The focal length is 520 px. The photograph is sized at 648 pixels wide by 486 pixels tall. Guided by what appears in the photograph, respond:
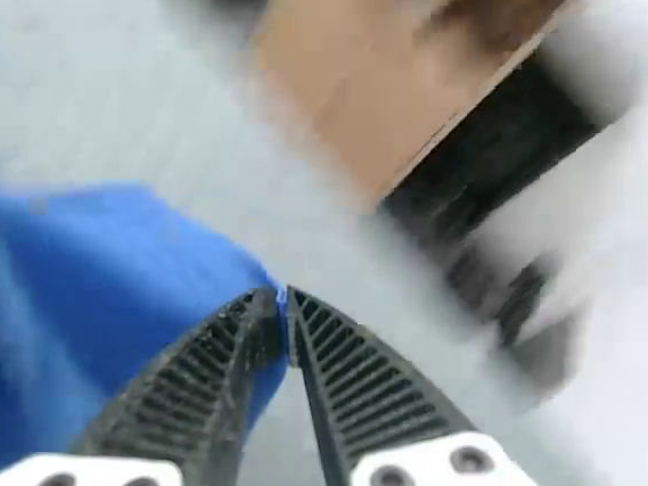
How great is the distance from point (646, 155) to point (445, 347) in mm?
927

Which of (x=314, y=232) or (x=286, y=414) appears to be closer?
(x=286, y=414)

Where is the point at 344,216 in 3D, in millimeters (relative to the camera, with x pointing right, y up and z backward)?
(22, 28, -544)

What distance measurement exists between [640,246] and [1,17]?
1197mm

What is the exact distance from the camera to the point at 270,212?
492 millimetres

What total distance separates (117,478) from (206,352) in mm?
35

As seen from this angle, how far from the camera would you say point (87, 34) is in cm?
49.0

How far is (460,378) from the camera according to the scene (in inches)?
20.08

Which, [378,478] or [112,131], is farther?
[112,131]

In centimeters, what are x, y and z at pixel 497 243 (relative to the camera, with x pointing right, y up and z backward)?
(46.7, 0.0, -140.9)

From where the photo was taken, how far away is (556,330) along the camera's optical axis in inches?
45.33

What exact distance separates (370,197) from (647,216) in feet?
2.075

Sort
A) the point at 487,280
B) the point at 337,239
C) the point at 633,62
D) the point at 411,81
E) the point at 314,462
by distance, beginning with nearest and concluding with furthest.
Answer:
the point at 314,462
the point at 337,239
the point at 411,81
the point at 633,62
the point at 487,280

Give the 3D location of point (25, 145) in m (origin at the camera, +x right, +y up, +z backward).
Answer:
(-0.230, 0.076, -0.395)

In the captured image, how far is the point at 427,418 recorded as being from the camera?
8.9cm

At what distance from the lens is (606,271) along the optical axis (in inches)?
45.82

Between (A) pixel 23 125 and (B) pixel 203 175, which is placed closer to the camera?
(A) pixel 23 125

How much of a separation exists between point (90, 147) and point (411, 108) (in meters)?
0.638

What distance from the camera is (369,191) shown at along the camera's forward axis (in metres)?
1.050

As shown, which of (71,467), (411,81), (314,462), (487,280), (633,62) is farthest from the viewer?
(487,280)

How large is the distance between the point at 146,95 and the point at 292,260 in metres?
0.212

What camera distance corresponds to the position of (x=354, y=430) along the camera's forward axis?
8.8 centimetres

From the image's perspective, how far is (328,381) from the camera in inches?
4.01
